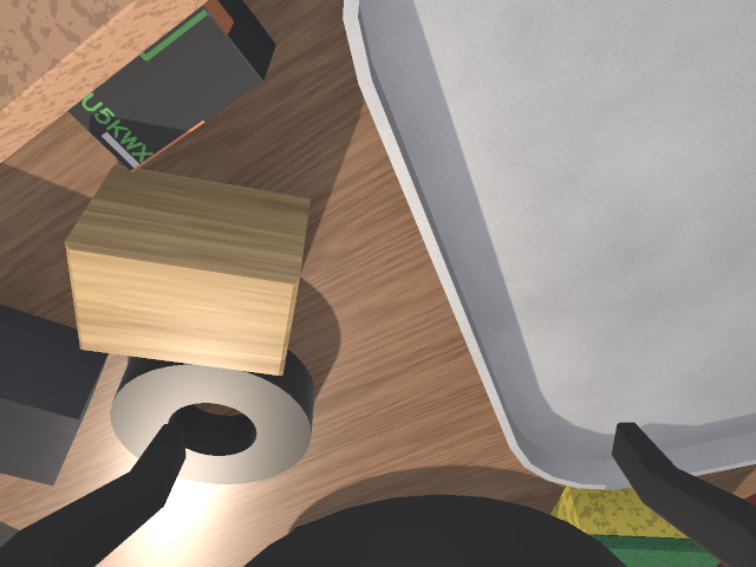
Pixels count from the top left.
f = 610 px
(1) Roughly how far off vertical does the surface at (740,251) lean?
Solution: Approximately 90°.
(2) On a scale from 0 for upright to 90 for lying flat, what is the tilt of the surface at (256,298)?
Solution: Approximately 90°.
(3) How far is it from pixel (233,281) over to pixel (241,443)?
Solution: Approximately 106 mm.
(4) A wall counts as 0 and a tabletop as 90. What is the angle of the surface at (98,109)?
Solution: Approximately 90°.
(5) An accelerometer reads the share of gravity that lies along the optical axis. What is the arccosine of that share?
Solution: Approximately 40°.
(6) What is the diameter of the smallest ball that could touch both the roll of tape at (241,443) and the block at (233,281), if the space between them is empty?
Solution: Approximately 21 mm.
